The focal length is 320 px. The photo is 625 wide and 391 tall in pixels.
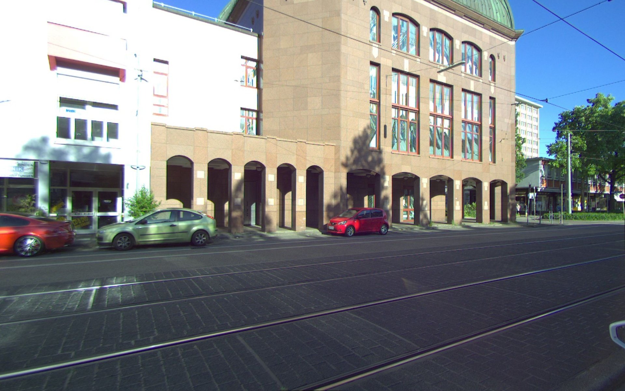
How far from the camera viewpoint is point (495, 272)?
23.5 ft

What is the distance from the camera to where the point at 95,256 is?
37.1 ft

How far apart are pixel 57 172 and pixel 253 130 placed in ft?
35.0

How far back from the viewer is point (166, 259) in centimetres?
1045

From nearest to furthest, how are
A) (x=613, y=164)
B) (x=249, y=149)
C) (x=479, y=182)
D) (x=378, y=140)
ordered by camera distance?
(x=249, y=149) < (x=378, y=140) < (x=479, y=182) < (x=613, y=164)

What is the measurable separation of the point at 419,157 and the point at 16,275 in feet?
70.8

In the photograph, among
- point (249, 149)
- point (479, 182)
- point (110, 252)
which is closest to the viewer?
point (110, 252)

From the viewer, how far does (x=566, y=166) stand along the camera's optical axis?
1682 inches

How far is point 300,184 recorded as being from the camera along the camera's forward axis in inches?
705

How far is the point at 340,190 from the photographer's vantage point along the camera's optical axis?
19.3 meters

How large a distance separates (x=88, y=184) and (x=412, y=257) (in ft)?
76.9

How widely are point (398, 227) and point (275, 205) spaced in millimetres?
8163

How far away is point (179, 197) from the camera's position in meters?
18.7

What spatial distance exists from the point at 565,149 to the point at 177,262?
5274 centimetres

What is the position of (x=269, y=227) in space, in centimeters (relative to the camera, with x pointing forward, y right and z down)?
(1686, -241, 151)

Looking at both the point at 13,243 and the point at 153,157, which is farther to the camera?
the point at 153,157

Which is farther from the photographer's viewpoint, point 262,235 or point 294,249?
point 262,235

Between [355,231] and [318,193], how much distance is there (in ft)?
11.2

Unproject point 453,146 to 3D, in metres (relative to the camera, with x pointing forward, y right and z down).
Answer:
(24.84, 10.78, -3.81)

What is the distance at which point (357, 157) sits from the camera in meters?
20.0

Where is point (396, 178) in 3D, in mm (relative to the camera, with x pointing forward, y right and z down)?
(25898, 6633, -1477)

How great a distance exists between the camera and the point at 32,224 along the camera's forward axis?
1054 centimetres
